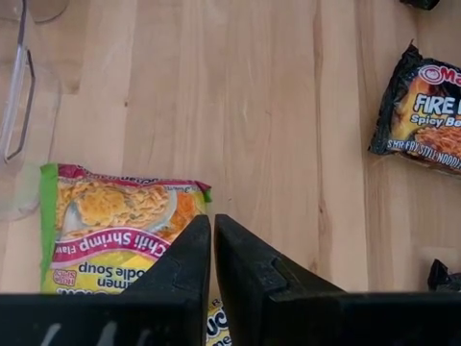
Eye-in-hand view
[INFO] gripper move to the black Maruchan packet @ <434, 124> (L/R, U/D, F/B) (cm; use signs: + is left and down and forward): -22, 0, 19
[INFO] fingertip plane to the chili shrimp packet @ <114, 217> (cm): 12
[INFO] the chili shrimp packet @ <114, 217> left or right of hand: left
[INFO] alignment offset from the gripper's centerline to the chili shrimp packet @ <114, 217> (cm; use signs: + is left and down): 7, 6
